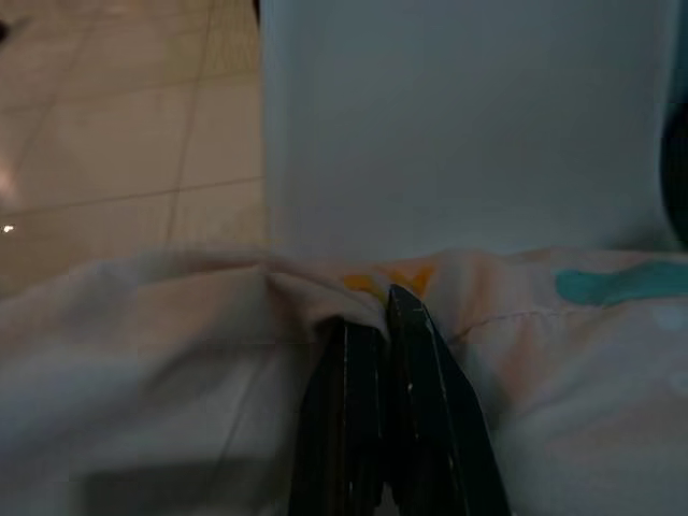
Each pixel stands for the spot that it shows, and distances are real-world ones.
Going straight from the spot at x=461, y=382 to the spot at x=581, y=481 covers 2.8 cm.
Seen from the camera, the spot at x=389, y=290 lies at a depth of 9.3 cm.
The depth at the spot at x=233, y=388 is 9.2 cm.
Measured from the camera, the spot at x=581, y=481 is 7.7 cm away.
